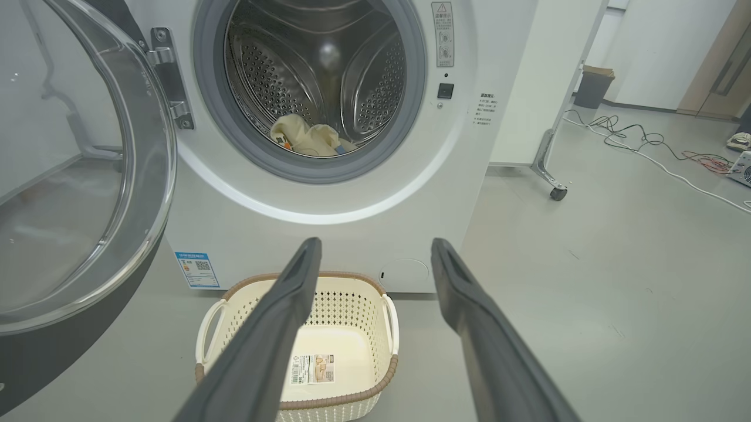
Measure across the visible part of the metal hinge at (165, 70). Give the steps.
Real size ≈ 13.8 cm
Edges: (154, 27), (180, 128)
Apparent size = √((180 − 154)² + (128 − 27)²) = 104 px
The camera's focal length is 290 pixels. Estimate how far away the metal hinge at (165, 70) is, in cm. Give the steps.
Distance from the camera = focal length × real size ÷ apparent size = 290 × 13.8 ÷ 104 = 38.5 cm
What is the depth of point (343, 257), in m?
0.599
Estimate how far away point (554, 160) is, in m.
1.523
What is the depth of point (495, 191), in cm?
119.4
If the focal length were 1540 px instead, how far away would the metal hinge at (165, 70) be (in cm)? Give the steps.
Distance from the camera = focal length × real size ÷ apparent size = 1540 × 13.8 ÷ 104 = 204.3 cm
